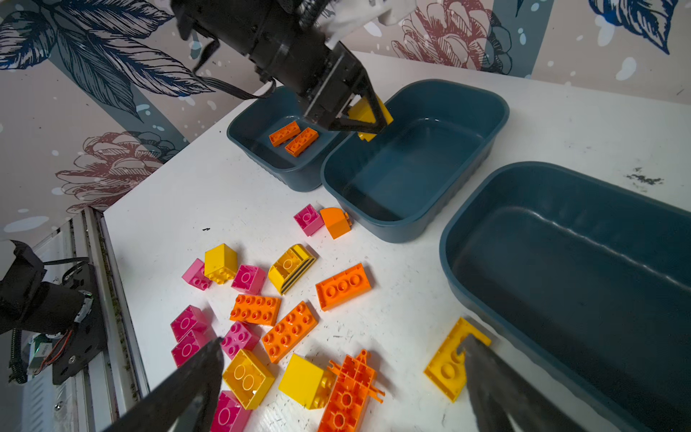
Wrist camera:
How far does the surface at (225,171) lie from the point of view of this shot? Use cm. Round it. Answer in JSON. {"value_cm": 52}
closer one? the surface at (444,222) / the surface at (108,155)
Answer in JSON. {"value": "surface at (444,222)"}
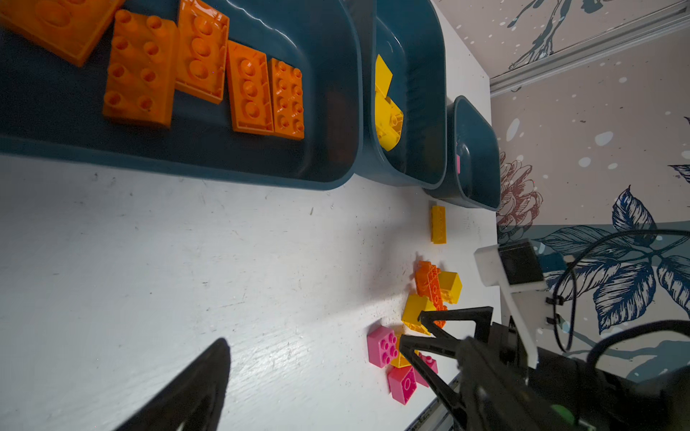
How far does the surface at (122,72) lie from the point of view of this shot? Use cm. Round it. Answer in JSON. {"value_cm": 14}
